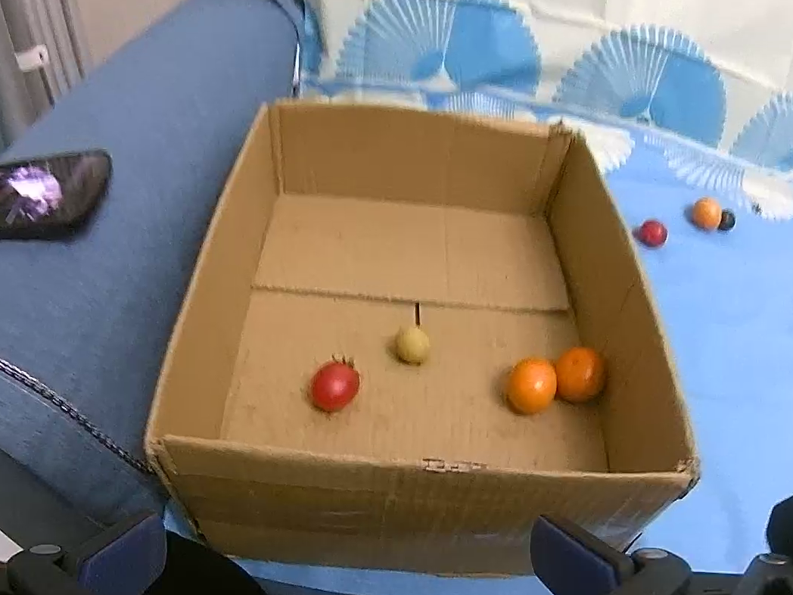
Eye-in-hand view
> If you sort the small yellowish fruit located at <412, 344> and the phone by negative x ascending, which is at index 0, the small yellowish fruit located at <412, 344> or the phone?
the small yellowish fruit
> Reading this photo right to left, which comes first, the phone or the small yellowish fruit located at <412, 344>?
the small yellowish fruit
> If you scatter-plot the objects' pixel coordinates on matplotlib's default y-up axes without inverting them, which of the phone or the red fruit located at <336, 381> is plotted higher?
the red fruit
